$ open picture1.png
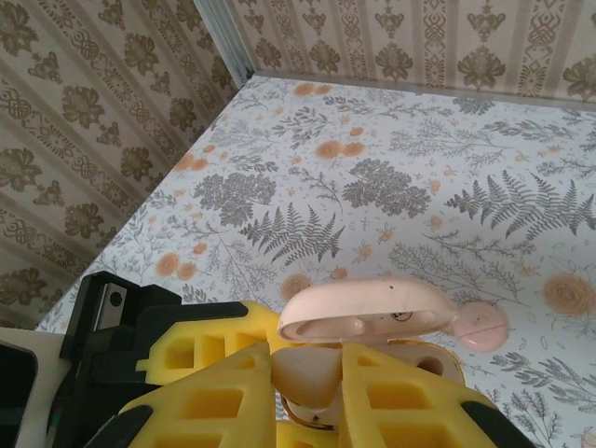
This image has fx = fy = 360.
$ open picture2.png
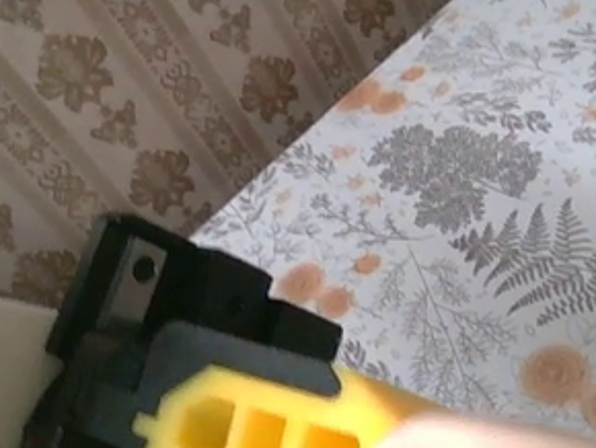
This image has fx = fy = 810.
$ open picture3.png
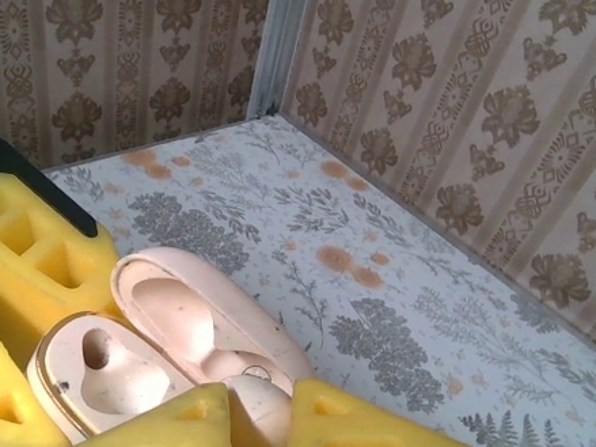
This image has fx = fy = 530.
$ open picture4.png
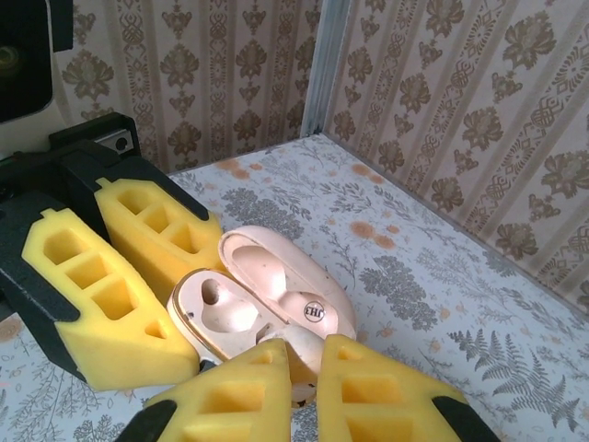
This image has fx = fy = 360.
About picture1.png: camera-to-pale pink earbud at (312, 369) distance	9cm
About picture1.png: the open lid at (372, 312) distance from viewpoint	10cm
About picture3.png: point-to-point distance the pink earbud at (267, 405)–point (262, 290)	46cm
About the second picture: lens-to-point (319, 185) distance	69cm
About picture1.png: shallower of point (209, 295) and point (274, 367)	point (274, 367)
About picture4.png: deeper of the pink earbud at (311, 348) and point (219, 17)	point (219, 17)
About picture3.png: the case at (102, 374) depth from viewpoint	10cm
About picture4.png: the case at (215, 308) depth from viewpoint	11cm
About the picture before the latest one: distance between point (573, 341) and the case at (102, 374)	60cm
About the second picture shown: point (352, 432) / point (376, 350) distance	42cm
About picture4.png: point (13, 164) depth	12cm
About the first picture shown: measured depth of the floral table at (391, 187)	50cm
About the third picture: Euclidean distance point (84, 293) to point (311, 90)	75cm
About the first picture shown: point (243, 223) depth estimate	55cm
